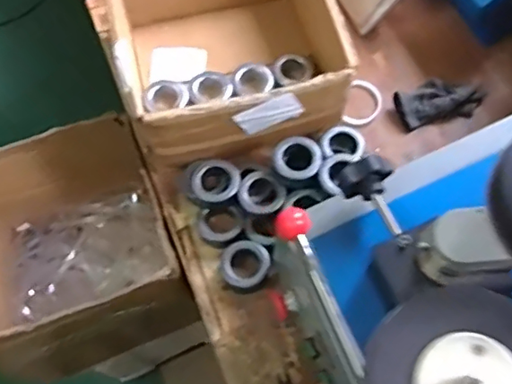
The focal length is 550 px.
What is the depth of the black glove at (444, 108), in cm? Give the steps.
Edge pixels: (396, 112), (484, 90)
Real span ≈ 15.8 cm
Apparent span = √((484 - 396)² + (112 - 90)²) = 91 px
Distance = focal length · real span / apparent span = 550 · 15.8 / 91 = 95.5 cm
